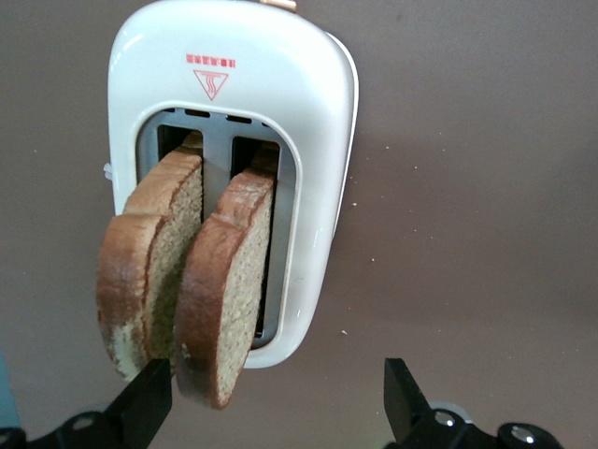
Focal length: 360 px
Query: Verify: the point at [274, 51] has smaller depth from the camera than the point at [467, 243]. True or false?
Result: true
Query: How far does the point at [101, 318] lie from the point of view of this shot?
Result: 147 millimetres
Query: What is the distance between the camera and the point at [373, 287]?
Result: 394 millimetres
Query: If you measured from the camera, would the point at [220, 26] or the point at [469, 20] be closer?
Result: the point at [220, 26]
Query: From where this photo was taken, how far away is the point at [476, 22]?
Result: 284 millimetres
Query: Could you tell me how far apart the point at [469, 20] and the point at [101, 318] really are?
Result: 325 millimetres
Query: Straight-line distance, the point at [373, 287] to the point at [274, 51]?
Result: 286 millimetres
